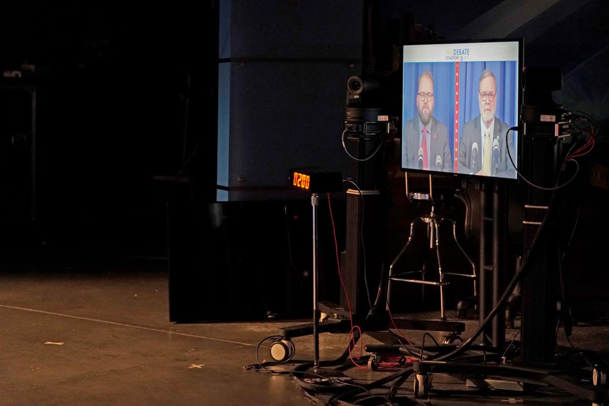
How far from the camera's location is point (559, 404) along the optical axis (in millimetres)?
4219

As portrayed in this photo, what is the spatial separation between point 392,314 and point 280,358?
5.41 ft

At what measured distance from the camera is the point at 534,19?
7.73 meters

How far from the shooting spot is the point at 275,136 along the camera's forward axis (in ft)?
19.8

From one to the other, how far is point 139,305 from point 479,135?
2803mm

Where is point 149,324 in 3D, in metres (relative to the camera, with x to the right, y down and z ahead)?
(-0.96, 0.75, 5.71)

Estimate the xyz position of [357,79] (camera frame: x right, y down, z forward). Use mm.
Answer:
(278, -646, 4871)

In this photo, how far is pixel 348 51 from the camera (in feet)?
19.9

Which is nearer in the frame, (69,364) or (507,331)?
(69,364)

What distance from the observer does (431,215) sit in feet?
19.3

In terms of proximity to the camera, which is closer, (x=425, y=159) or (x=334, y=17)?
(x=425, y=159)

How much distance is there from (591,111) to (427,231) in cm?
209

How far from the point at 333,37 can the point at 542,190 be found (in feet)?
7.33

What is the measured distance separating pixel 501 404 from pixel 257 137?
254 centimetres

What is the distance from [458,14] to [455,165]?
3581mm

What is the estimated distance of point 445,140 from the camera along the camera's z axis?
187 inches

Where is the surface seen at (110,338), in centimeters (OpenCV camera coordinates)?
(-111, 78, 530)

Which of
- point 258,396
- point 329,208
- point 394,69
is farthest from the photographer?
point 394,69

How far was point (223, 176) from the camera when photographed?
6.08 metres

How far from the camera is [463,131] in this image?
15.2 feet

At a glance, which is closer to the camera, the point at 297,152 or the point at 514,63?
the point at 514,63

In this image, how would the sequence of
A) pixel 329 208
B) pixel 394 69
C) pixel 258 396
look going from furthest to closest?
1. pixel 394 69
2. pixel 329 208
3. pixel 258 396

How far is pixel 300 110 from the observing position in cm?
607
